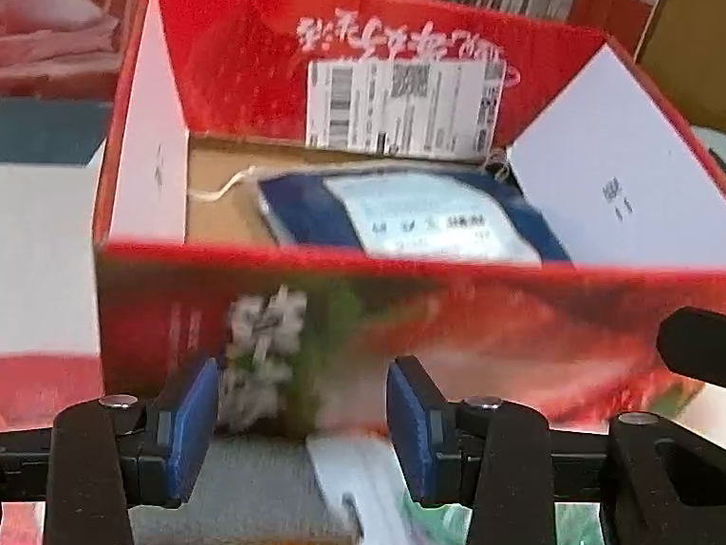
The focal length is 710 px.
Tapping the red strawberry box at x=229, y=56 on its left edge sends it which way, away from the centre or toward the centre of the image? Toward the centre.
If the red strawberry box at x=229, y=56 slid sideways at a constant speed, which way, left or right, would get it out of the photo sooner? Left.
